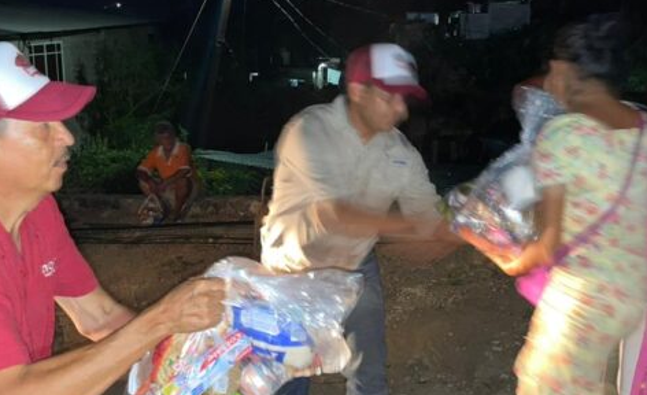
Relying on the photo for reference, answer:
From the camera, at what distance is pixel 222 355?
7.33 feet

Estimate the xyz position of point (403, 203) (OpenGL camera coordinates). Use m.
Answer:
(0.37, -0.03, -3.69)

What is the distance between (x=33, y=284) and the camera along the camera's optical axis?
2.01 metres

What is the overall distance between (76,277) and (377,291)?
167cm

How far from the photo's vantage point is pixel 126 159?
12871 mm

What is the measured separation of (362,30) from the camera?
31613 millimetres

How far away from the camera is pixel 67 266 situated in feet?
7.36

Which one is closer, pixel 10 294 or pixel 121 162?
pixel 10 294

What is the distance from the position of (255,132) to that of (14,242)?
22558 mm

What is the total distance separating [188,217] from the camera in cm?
946

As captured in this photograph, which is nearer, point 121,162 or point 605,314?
point 605,314

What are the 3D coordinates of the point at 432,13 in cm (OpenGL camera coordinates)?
(522, 884, -3827)

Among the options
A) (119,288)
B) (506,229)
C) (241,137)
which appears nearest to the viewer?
(506,229)

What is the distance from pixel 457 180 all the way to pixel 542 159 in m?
12.1

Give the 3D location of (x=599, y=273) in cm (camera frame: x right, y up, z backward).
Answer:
(97, -27, -281)

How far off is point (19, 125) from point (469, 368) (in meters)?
4.22

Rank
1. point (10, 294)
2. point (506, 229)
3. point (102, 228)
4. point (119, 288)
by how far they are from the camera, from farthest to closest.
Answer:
point (102, 228), point (119, 288), point (506, 229), point (10, 294)

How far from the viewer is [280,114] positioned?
82.5ft

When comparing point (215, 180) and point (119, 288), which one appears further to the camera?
point (215, 180)

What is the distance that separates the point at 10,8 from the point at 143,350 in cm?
2133

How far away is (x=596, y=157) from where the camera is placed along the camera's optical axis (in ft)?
8.93

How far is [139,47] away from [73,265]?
18139mm

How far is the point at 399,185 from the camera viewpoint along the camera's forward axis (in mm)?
3634
